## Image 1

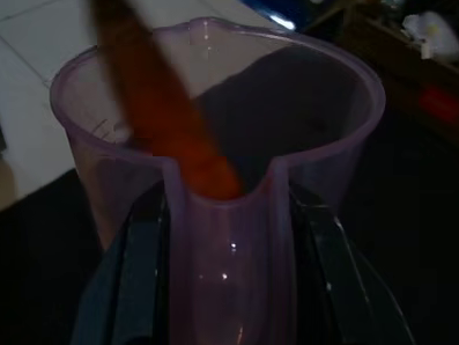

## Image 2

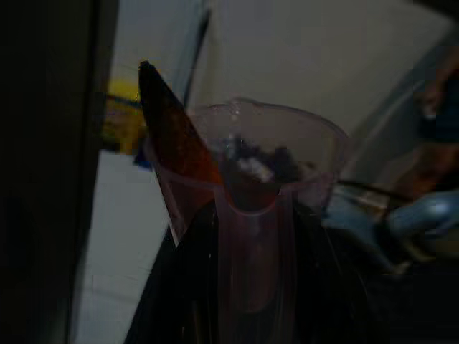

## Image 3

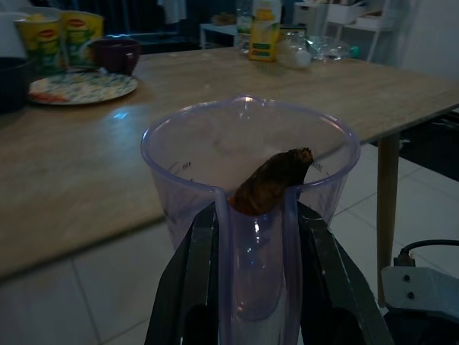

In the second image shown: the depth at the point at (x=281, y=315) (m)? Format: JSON {"value_m": 0.090}
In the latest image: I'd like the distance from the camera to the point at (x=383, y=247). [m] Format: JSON {"value_m": 0.884}
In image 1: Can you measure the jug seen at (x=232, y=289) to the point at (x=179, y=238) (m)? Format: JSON {"value_m": 0.018}
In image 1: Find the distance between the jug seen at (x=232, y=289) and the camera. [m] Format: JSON {"value_m": 0.097}
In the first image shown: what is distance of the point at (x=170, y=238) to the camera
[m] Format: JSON {"value_m": 0.084}
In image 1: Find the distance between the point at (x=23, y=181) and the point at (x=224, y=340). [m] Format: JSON {"value_m": 0.826}
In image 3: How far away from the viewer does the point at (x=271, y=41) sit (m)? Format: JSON {"value_m": 0.785}
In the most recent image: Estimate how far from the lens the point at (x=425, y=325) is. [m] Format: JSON {"value_m": 0.265}
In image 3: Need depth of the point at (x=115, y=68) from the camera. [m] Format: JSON {"value_m": 0.600}
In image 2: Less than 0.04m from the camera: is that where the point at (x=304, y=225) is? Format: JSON {"value": false}
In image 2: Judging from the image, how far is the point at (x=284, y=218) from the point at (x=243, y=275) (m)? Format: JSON {"value_m": 0.022}
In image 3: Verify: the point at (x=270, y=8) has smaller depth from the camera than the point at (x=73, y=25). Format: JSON {"value": false}
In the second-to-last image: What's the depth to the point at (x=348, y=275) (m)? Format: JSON {"value_m": 0.068}
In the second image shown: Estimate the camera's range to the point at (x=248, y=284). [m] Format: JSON {"value_m": 0.092}
